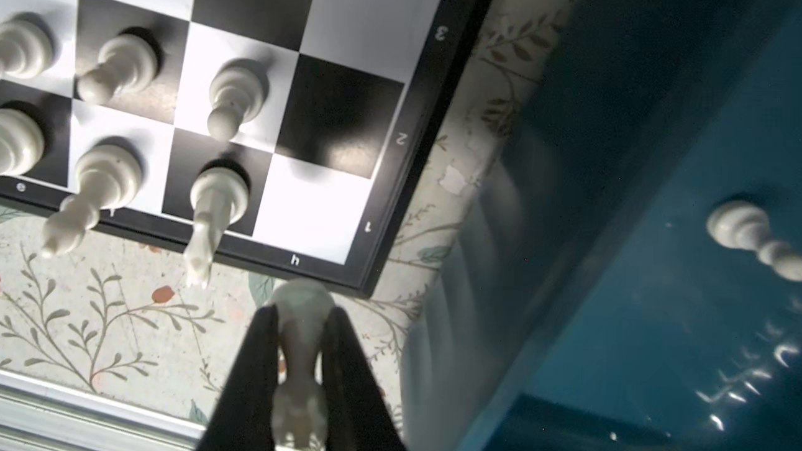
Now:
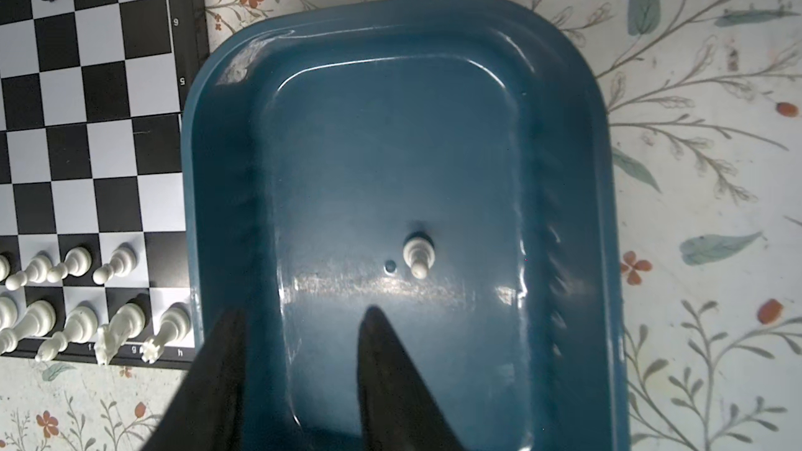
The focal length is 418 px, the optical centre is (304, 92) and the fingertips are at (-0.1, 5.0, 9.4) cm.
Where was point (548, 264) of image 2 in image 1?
out of view
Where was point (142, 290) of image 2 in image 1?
[251, 150]
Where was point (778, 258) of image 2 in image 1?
out of view
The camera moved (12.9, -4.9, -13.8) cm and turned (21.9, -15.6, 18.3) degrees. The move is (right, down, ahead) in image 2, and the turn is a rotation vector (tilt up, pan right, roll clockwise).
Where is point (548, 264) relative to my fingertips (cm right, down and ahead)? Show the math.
In image 1: out of view, so can't triangulate
Depth by eye ≈ 19.2 cm
Right of the camera ≈ 11.3 cm
Down from the camera ≈ 7.5 cm
From the fingertips = (right, down, depth) − fingertips = (11.3, 7.5, 19.2) − (-0.1, 5.0, 9.4) = (11.4, 2.5, 9.8) cm
Between the fingers? no
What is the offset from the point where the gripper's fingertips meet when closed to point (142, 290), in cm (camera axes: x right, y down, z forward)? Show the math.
In image 1: (251, 150)
Lens distortion: small
Without the rotation = (251, 150) rotated by (-21.9, 15.6, -18.3) degrees = (419, 328)
Disparity in x = 419 − 142 = 277 px
Pixels from centre = 419 − 304 = 115 px
Depth = (focal length × move right − pixels from centre × move ahead) ÷ disparity = (418 × 12.9 − 115 × (-13.8)) ÷ 277 = (5392.2 − (-1587)) ÷ 277 = 6979.2 ÷ 277 = 25.2 cm
Right of the camera ≈ -9.7 cm
Down from the camera ≈ 11.2 cm
From the fingertips = (right, down, depth) − fingertips = (-9.7, 11.2, 25.2) − (-0.1, 5.0, 9.4) = (-9.6, 6.2, 15.8) cm
Between the fingers? no
